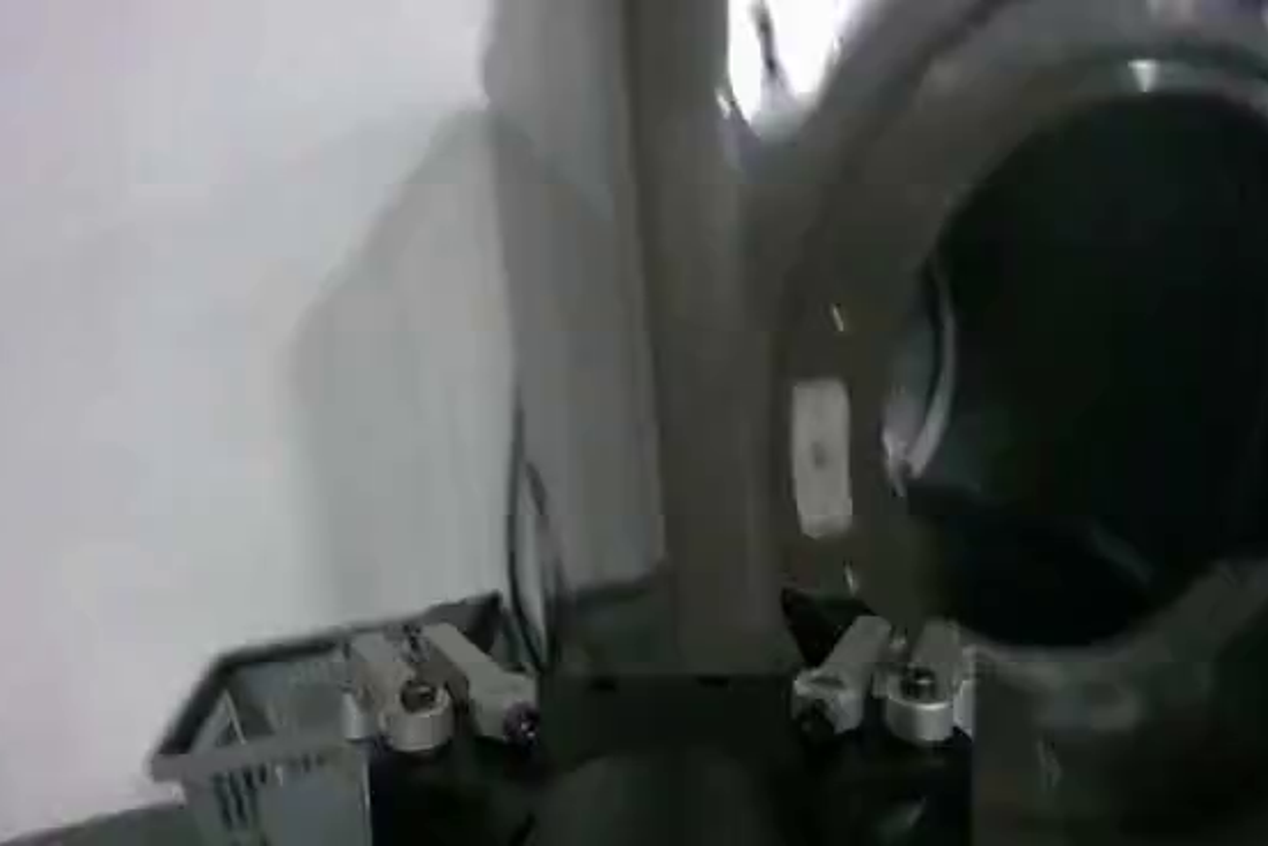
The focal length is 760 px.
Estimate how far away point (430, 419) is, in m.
1.050
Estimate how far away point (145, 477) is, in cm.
94.0
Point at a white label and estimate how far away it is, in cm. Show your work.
Location: (821, 394)
Endpoints: (818, 380), (822, 536)
Span in pixels = √((822 − 818)² + (536 − 380)²) = 156 px
Actual span ≈ 9.2 cm
Depth = focal length × actual span / span in pixels = 760 × 9.2 / 156 = 44.8 cm
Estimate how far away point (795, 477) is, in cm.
43.0
